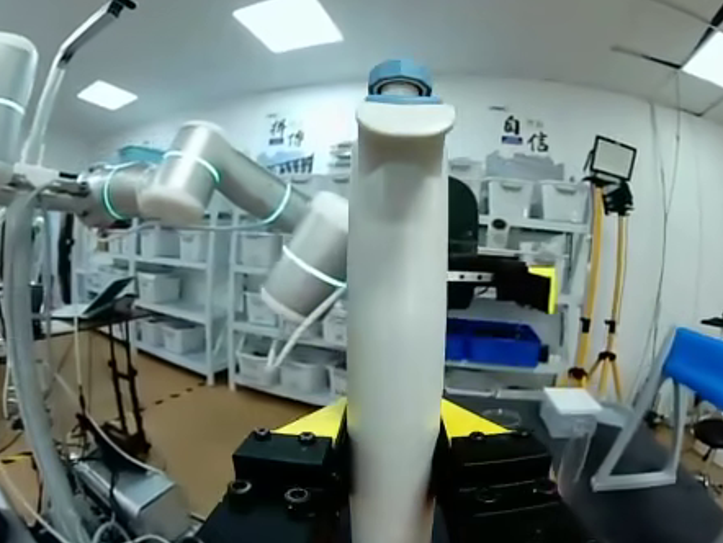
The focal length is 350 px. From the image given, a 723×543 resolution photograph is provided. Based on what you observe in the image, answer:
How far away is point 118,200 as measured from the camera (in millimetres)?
577

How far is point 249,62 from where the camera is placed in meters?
2.440

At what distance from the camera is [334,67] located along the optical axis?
8.314 feet

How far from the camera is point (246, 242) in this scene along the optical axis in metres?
2.372

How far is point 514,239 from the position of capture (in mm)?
1952

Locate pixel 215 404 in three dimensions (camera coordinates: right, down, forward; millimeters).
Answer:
(-1048, 922, 2150)

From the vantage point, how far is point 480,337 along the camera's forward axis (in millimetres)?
1796

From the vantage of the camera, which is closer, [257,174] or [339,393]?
[257,174]

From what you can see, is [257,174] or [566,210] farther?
[566,210]

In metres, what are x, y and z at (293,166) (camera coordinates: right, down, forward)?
(-0.591, -0.899, 2.830)

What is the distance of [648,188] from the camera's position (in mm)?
1923

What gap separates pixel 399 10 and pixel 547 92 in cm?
133.0

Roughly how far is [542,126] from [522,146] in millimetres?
245

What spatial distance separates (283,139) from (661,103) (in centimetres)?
337.9

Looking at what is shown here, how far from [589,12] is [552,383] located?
246.5cm

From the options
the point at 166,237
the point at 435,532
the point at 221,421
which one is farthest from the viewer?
the point at 166,237

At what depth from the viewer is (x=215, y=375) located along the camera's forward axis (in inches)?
105.35

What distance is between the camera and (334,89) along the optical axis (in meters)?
2.731

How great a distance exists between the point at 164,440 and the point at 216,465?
0.402 m

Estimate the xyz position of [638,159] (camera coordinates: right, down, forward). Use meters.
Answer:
(2.129, -0.900, 1.942)

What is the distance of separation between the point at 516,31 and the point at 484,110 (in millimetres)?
729

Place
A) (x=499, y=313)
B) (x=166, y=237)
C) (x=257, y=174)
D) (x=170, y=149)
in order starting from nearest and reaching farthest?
(x=170, y=149) < (x=257, y=174) < (x=499, y=313) < (x=166, y=237)

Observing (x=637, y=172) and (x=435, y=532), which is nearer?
(x=435, y=532)
